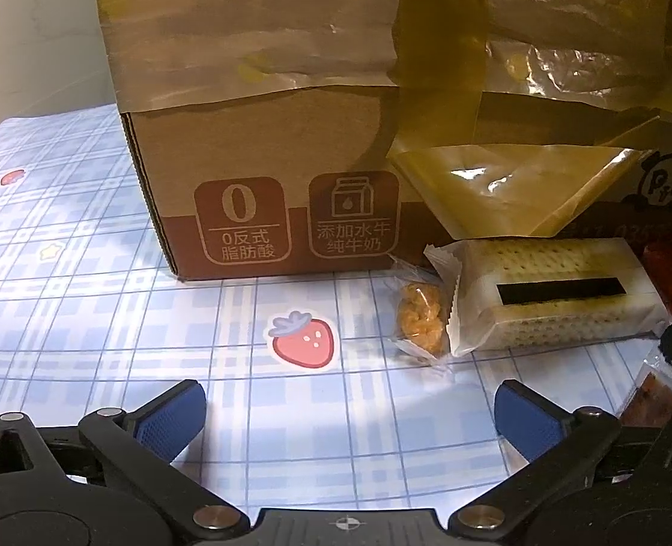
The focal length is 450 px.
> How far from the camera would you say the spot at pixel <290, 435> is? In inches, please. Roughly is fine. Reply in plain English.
The spot at pixel <290, 435> sits about 6 in away.
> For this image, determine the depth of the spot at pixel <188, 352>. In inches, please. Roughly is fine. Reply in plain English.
Looks like 7 in.
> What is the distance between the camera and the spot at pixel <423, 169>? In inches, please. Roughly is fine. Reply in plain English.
5 in, roughly.
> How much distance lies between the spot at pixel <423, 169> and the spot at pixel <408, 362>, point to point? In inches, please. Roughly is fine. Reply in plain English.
Best guess: 3 in.
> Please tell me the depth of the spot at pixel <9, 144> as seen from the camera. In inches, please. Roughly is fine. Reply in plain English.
Estimated at 14 in.
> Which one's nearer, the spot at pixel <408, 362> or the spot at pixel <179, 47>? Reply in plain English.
The spot at pixel <179, 47> sits closer.
